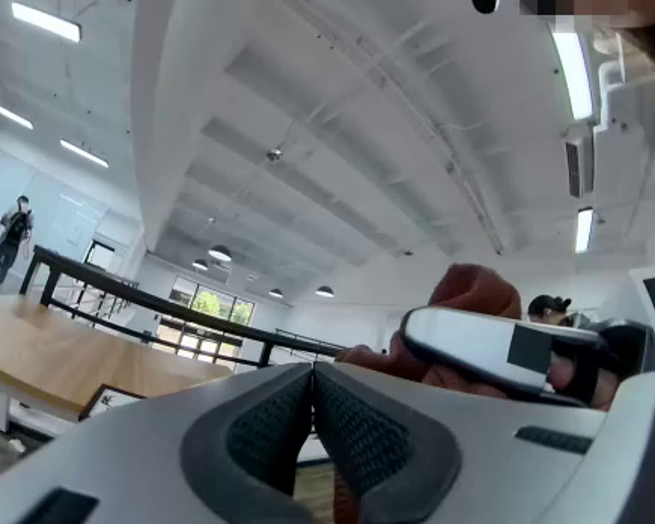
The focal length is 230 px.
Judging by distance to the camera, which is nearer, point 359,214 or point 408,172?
point 408,172

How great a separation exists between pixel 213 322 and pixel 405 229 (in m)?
4.607

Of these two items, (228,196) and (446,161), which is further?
(228,196)

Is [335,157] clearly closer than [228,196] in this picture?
Yes

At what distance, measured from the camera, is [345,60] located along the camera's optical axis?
1.935 metres

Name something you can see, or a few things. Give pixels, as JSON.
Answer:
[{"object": "cloth", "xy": [472, 295]}]

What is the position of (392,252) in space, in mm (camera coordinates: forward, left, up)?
(5797, -1667, 247)

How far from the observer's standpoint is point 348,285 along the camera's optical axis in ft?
23.771

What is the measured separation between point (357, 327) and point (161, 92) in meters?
7.032

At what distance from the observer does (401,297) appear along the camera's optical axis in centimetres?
618.3

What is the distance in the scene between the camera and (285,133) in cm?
321.8

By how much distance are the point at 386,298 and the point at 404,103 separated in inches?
203.63

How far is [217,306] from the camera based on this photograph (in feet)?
25.249

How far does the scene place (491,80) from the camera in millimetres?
1640

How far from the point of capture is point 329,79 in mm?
2182

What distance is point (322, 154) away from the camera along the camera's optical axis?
3.490 metres

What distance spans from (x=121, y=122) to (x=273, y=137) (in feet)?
11.078

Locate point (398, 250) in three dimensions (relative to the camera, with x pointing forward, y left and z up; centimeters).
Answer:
(582.2, -183.6, 28.6)
